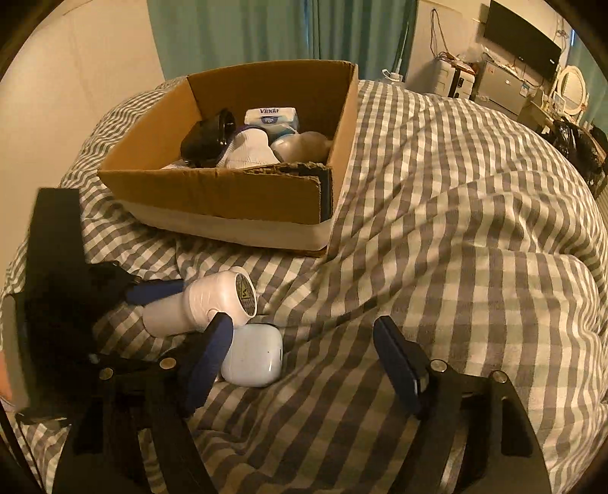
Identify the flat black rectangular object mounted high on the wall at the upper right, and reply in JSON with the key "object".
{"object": "television"}

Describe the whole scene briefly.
A bed with rumpled checkered bedding fills most of the view, with an open box holding several small items on top of it. A white device and a pale rounded object lie near dark gripper parts in the foreground. Teal curtains hang at the back, and furniture and a wall-mounted screen are at the upper right.

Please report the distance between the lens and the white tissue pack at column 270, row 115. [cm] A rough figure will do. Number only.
20

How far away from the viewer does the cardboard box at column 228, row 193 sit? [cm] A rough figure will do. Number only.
14

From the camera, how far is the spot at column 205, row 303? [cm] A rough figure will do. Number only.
15

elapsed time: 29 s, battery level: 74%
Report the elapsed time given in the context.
The elapsed time is 29 s.

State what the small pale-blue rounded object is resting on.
It is resting on the checkered bedding.

